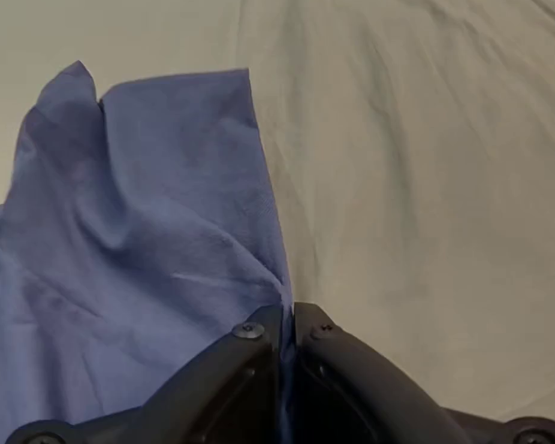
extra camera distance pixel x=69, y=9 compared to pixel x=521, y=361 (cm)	15.6
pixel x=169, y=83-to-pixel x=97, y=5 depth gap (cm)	10.4
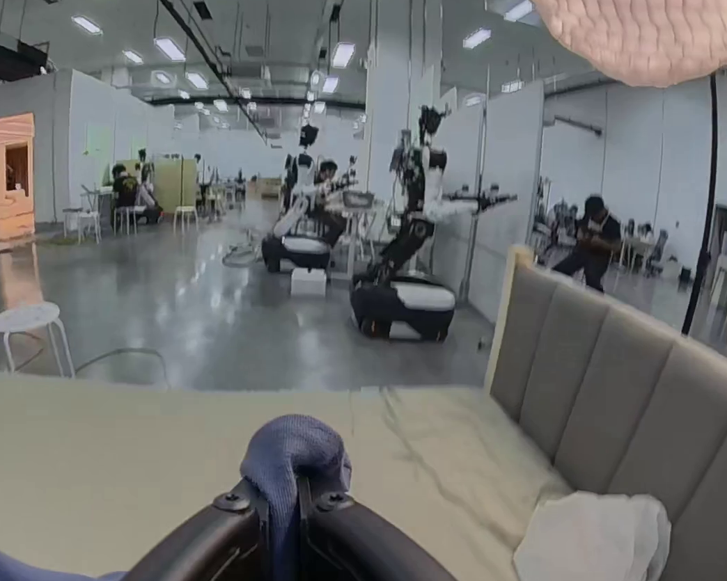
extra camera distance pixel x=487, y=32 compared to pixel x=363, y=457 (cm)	536.0
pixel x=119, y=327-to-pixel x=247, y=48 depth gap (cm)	428.1
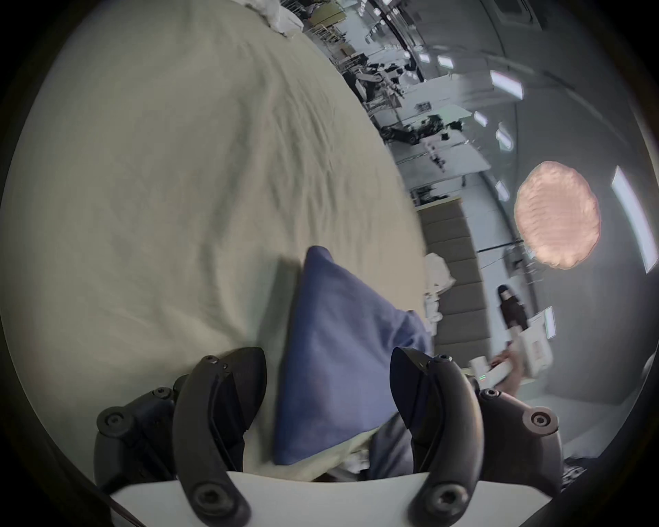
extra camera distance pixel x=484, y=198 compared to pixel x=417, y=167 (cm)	313.4
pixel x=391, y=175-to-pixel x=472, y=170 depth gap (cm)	152.9
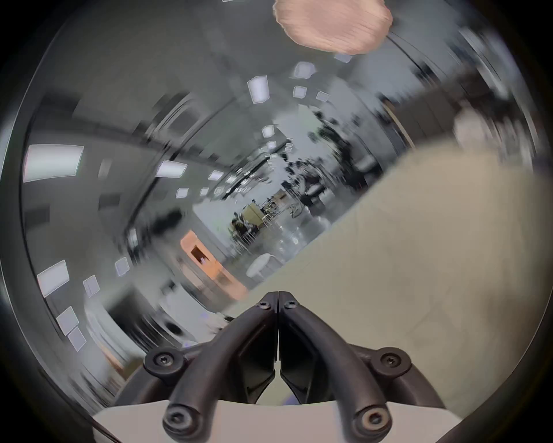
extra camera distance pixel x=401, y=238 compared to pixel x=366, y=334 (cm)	12.8
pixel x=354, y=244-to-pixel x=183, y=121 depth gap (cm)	200.4
